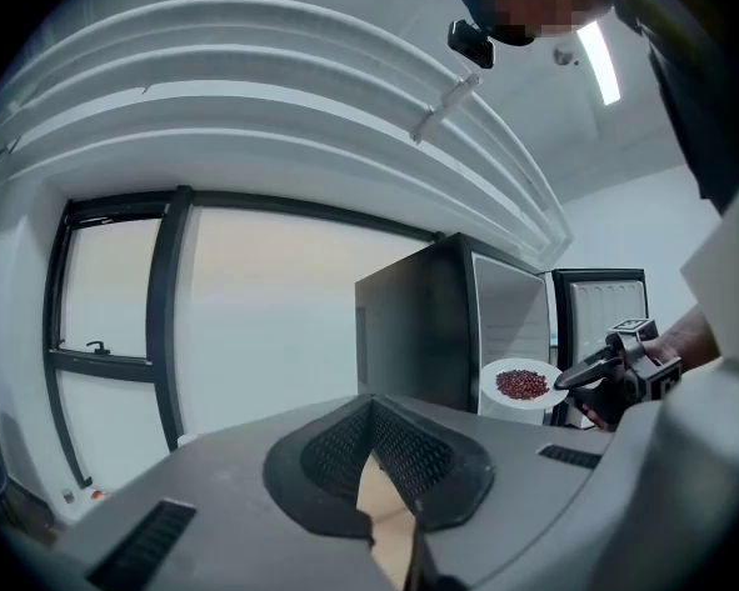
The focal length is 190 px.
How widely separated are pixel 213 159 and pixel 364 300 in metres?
0.88

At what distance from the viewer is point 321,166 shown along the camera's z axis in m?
0.74

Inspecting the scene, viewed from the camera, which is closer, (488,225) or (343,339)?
(343,339)

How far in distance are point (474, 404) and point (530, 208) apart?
186.3 cm

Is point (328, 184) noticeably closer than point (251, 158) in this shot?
No

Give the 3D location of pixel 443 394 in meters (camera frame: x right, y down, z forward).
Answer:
(0.101, 0.133, 0.229)

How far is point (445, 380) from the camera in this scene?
8.98 inches

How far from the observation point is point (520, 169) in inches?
35.72

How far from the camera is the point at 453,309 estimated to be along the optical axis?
22.9 cm

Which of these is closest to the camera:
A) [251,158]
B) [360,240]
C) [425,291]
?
[425,291]

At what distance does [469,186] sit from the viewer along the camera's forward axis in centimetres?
112.9

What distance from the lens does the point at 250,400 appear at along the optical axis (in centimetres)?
71.5

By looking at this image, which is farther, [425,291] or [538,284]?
[538,284]

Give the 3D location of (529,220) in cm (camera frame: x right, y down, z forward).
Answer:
(155.6, -74.6, 146.6)

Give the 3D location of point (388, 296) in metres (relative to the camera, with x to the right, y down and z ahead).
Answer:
(0.036, 0.002, 0.364)

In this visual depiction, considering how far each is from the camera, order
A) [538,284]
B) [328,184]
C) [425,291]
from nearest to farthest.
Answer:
[425,291]
[538,284]
[328,184]

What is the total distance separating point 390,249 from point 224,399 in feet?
4.08

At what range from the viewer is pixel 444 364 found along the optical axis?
0.23 m

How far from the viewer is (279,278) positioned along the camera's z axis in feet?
2.88

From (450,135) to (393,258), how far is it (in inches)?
30.11

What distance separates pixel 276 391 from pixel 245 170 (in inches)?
40.62

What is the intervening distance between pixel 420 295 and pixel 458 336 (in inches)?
3.47

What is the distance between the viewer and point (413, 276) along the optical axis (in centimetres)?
30.0
